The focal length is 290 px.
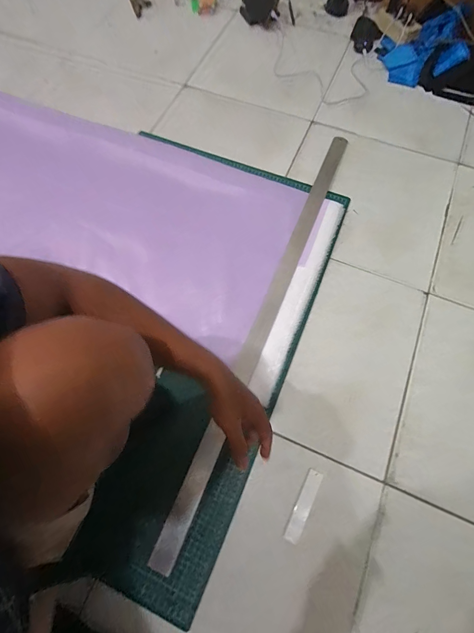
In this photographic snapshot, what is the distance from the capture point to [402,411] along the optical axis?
0.543 meters

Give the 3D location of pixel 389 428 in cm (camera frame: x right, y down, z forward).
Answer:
(28.2, 20.6, 53.2)

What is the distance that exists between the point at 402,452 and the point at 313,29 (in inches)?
49.26

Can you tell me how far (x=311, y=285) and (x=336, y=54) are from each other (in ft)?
2.594

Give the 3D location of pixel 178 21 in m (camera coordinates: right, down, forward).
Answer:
(-0.192, -0.971, 0.951)

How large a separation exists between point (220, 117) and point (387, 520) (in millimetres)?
999

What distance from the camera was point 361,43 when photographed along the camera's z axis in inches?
34.48

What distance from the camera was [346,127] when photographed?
2.603 feet

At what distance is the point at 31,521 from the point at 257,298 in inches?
18.91

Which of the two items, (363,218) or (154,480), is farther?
(363,218)

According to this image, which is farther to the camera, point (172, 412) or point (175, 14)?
point (175, 14)

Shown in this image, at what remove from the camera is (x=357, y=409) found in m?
0.545

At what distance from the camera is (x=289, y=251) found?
2.117 feet

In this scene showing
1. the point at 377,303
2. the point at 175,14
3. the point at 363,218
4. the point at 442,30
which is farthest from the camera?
the point at 175,14

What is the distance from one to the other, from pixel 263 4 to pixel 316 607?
4.835ft

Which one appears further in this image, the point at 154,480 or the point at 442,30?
the point at 442,30

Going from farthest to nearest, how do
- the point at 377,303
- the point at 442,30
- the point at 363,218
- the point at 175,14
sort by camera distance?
the point at 175,14, the point at 442,30, the point at 363,218, the point at 377,303

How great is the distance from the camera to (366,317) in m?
0.607

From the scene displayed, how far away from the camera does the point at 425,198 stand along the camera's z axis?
2.319ft

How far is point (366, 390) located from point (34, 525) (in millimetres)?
525

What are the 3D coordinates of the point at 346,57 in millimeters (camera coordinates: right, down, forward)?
(332, -782, 874)

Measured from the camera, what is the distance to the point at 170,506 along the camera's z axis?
0.494 meters

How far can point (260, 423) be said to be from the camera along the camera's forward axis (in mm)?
403
